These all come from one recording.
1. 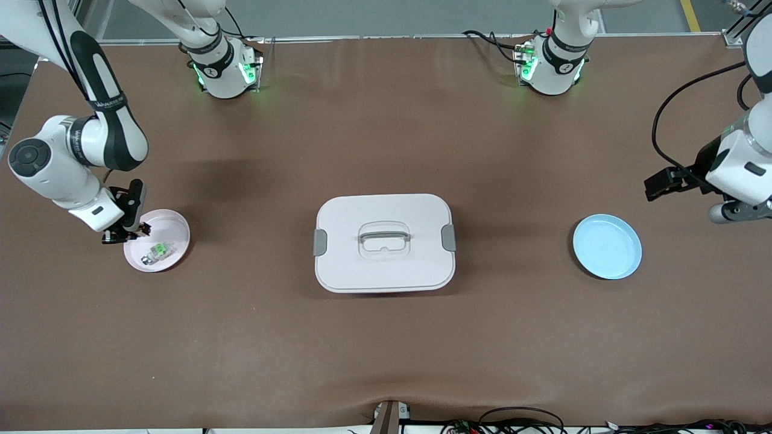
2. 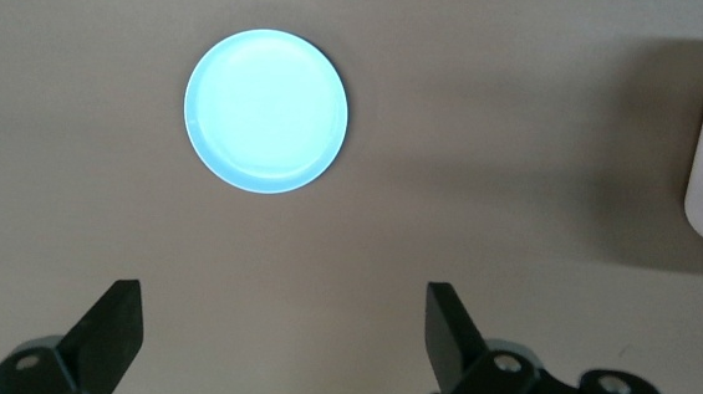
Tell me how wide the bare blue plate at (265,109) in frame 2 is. 7.3 inches
